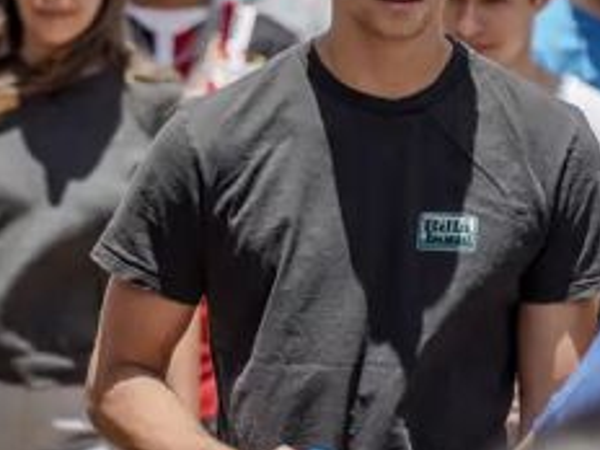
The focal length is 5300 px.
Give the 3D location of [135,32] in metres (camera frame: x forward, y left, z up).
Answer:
(13.10, 0.41, 0.48)

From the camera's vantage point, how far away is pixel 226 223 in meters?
8.42

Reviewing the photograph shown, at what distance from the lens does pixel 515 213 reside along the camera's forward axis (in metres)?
8.39

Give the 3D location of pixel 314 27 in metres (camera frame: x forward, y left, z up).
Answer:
(14.05, -0.04, 0.52)

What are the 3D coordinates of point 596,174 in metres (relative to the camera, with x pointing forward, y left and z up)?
(8.55, -0.47, 0.08)

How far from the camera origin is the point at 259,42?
12.2m

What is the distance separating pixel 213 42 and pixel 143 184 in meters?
3.95

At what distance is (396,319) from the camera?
27.3 feet

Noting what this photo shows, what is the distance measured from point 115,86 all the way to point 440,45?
2818 mm

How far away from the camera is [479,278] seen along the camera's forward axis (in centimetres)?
833

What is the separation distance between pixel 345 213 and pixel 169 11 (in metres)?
4.84

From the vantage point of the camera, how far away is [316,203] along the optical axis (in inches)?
329

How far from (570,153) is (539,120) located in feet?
0.24

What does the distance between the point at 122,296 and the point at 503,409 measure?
0.64 meters

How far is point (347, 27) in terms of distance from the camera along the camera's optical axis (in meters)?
8.49

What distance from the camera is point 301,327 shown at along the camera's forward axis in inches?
328

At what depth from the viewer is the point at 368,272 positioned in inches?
327
